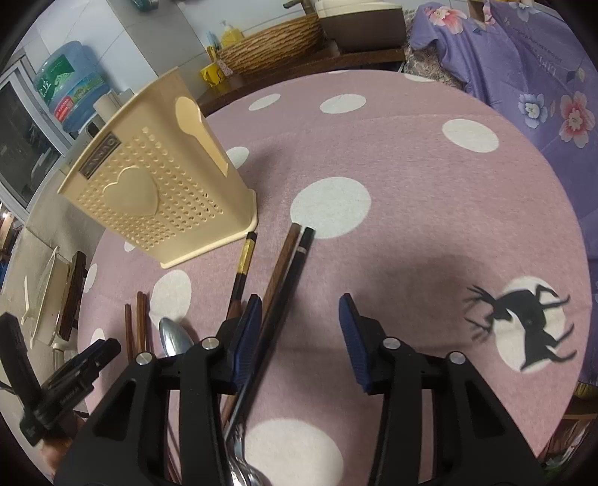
The spot at <324, 430> or the spot at <200, 257>, which one's closer? Return JSON. Answer: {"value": "spot at <324, 430>"}
how far the spot at <445, 156> from the spot at <324, 430>
Use cm. Round it. Return JSON. Answer: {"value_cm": 25}
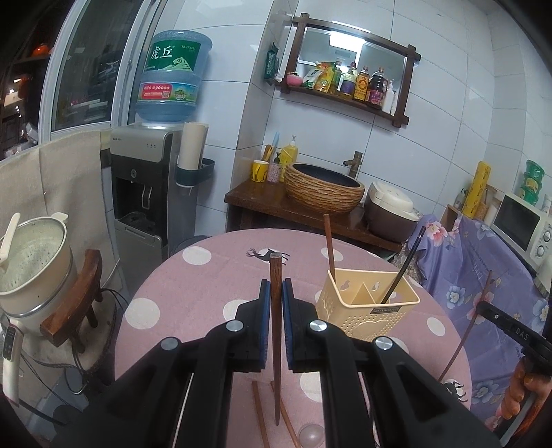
The spot at <194, 314> or the spot at <401, 87>, which one's closer? Return JSON. Answer: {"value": "spot at <194, 314>"}
how far the spot at <286, 161> from the spot at <401, 87>
Use cm. Round it. Return JSON. Answer: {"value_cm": 83}
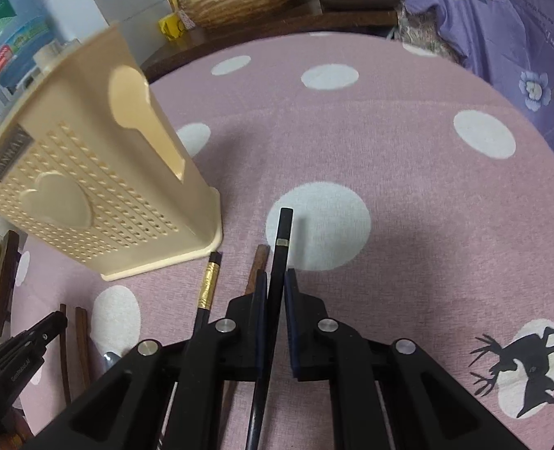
The spot at <143, 44> or the spot at <410, 295>, which one's closer? Return JSON. Answer: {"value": "spot at <410, 295>"}
how far the spot at <164, 21> from the spot at <221, 325>
Use cm. Round it. Return JSON. Answer: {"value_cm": 106}
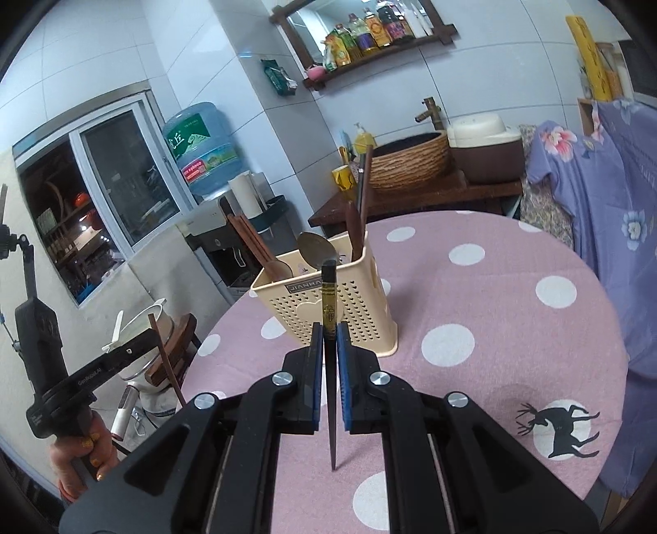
The spot at <315, 112> or the spot at <524, 393>, which one's closer? Return JSON. Answer: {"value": "spot at <524, 393>"}
how far the spot at <524, 393> from the spot at <458, 74>
Use cm. Round it. Return JSON. Answer: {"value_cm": 115}
